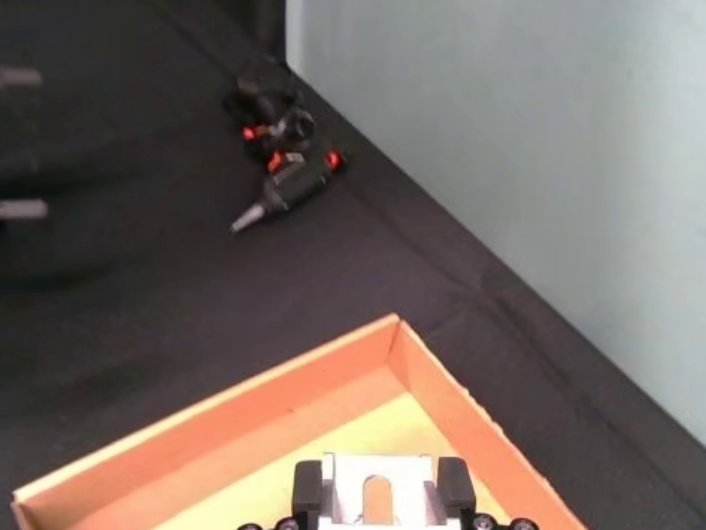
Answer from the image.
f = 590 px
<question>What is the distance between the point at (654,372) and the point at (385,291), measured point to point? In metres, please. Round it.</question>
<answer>0.44 m</answer>
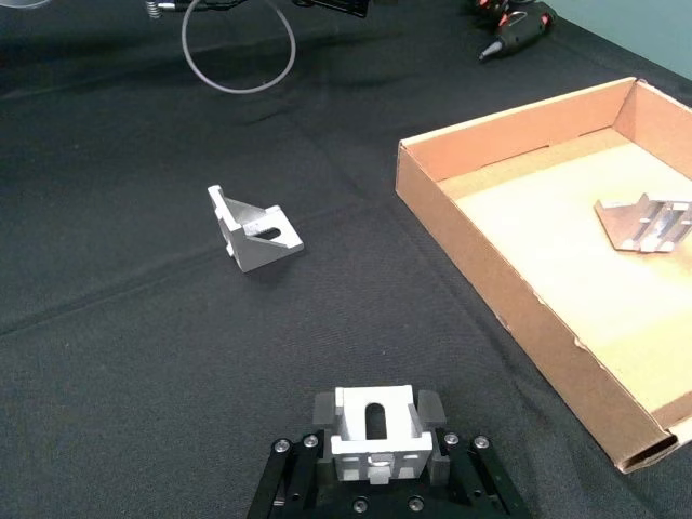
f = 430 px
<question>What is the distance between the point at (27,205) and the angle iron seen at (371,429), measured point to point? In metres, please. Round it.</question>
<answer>0.28 m</answer>
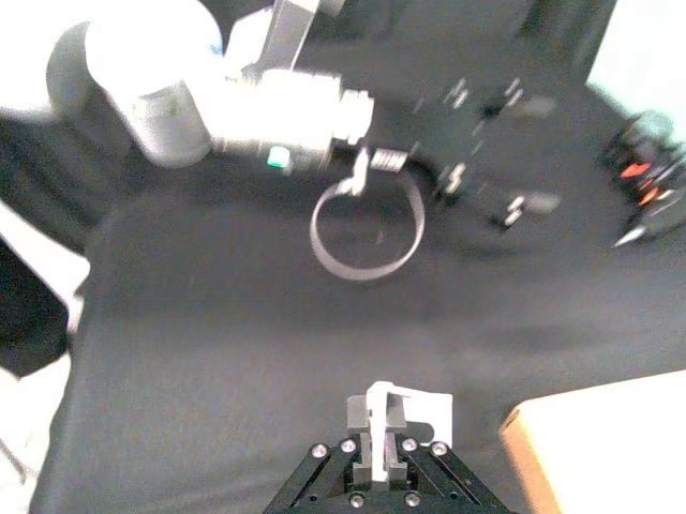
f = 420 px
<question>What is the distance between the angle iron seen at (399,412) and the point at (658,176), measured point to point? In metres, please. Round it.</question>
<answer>0.37 m</answer>
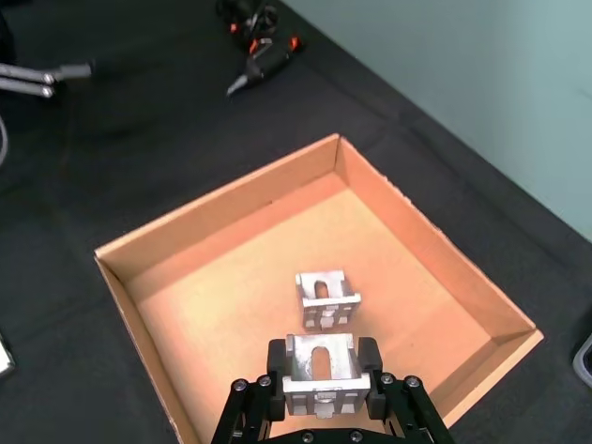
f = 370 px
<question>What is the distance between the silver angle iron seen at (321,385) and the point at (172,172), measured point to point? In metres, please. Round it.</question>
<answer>0.25 m</answer>
